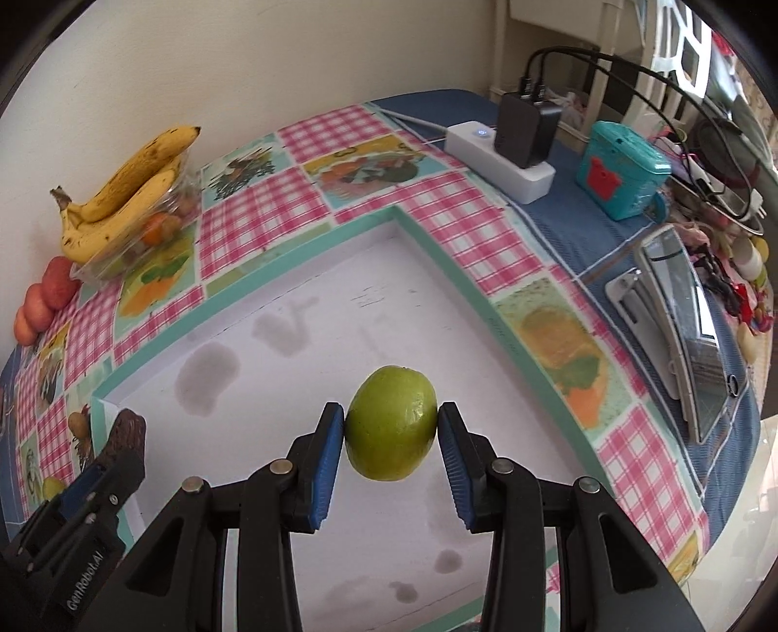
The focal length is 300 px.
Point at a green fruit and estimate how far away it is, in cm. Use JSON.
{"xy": [392, 423], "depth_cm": 10.4}
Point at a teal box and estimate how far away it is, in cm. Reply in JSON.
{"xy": [620, 170], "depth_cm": 17.9}
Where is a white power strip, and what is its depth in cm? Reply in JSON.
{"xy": [498, 160], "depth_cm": 22.1}
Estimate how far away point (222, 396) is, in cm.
16.9
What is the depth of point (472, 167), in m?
0.251
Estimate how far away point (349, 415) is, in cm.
11.4
